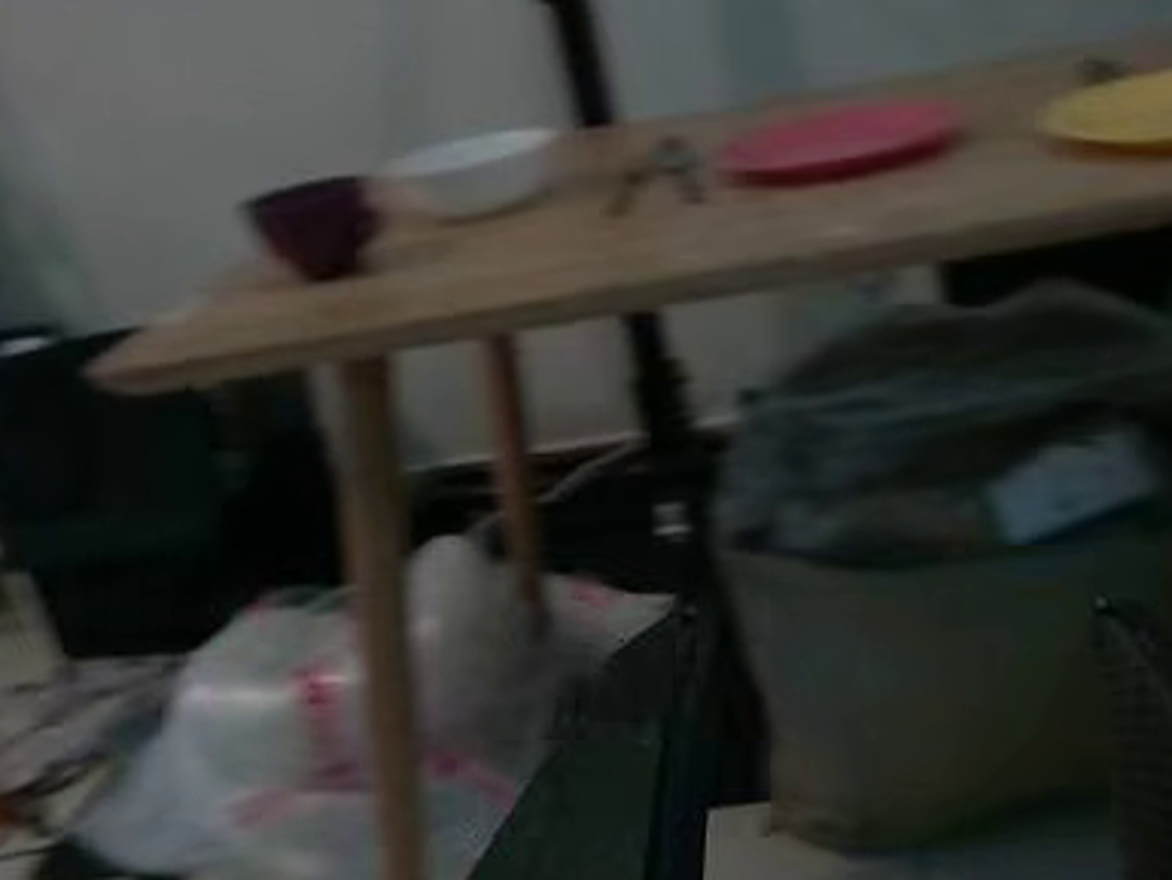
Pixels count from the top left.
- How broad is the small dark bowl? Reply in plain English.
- Something like 81 millimetres.
